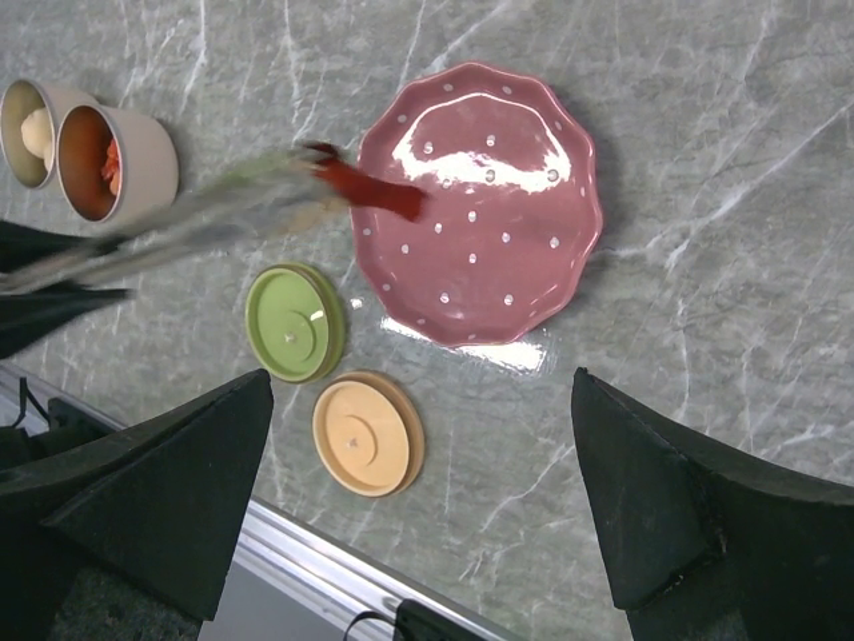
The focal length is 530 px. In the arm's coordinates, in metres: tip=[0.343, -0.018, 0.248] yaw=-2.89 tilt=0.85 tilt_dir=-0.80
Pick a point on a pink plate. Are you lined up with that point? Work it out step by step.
Pink plate: at (490, 261)
Where the gripper would land if it went straight down: (606, 296)
Offset right in the picture ≈ -0.081 m
Offset up in the picture ≈ 0.021 m
Picture right, in the arm's axes = (cos(yaw), sin(yaw)) = (cos(-2.89), sin(-2.89)) = (-0.969, -0.249)
Picture up, in the arm's axes = (-sin(yaw), cos(yaw)) = (0.249, -0.969)
Move = offset right × picture right + offset up × picture up = -0.081 × (-0.969, -0.249) + 0.021 × (0.249, -0.969) = (0.084, 0.000) m
Target = tip + move = (0.343, -0.018) + (0.084, 0.000) = (0.427, -0.018) m
Length of the move = √(0.084² + 0.000²) = 0.084 m
Lined up (within 0.02 m)? 0.084 ≥ 0.02, so no
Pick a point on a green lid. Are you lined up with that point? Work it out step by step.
Green lid: at (295, 317)
Where the gripper would land if it went straight down: (606, 296)
Offset right in the picture ≈ -0.272 m
Offset up in the picture ≈ -0.034 m
Picture right, in the arm's axes = (cos(yaw), sin(yaw)) = (cos(-2.89), sin(-2.89)) = (-0.969, -0.249)
Picture up, in the arm's axes = (-sin(yaw), cos(yaw)) = (0.249, -0.969)
Move = offset right × picture right + offset up × picture up = -0.272 × (-0.969, -0.249) + (-0.034) × (0.249, -0.969) = (0.255, 0.101) m
Target = tip + move = (0.343, -0.018) + (0.255, 0.101) = (0.598, 0.083) m
Length of the move = √(0.255² + 0.101²) = 0.274 m
Lined up (within 0.02 m)? 0.274 ≥ 0.02, so no
